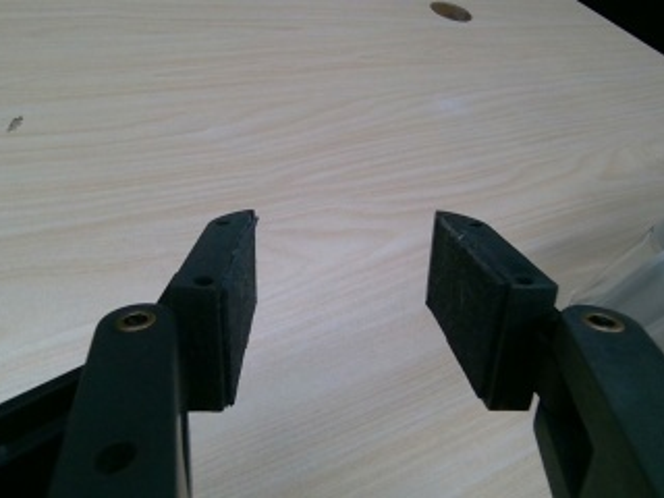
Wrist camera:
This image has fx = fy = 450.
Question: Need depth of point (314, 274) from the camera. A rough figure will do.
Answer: 9 in

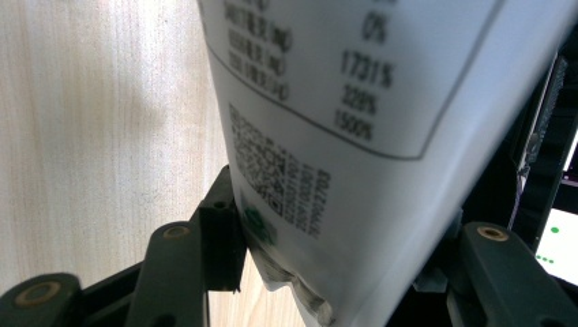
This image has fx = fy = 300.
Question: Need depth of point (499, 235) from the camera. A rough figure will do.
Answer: 3 in

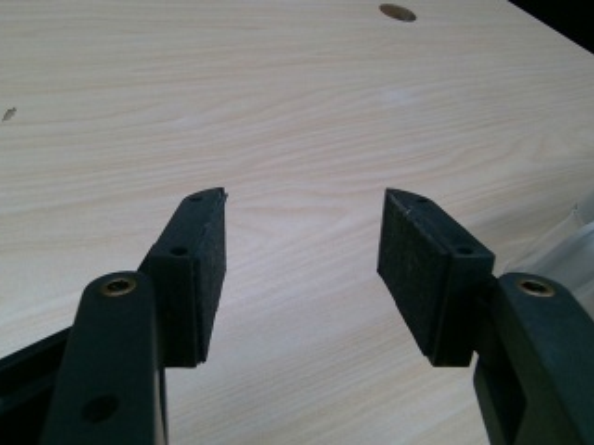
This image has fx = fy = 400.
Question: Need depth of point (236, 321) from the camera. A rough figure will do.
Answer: 8 in

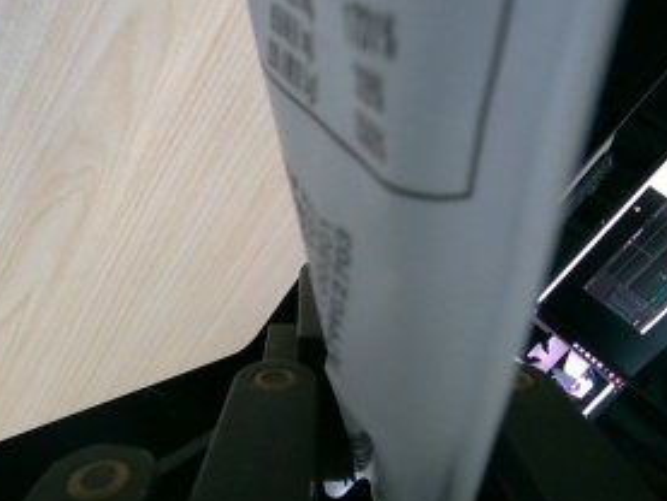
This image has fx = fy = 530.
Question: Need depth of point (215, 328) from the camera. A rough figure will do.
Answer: 20 in

